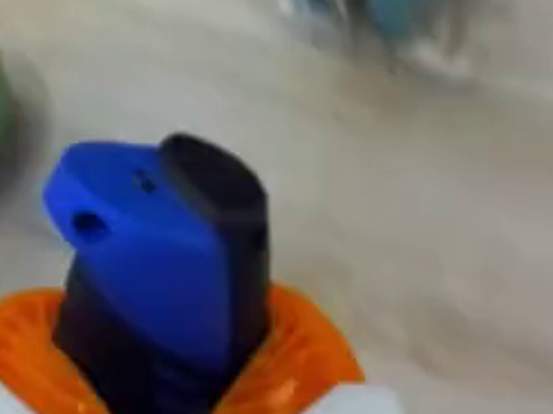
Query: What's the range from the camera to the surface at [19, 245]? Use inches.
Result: Looks like 19.0 in.
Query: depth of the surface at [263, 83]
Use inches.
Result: About 21.3 in from the camera.
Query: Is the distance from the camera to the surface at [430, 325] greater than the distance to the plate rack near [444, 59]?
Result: nope
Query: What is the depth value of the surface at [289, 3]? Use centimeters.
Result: That's 56.5 cm.
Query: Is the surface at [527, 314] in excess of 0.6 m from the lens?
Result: nope
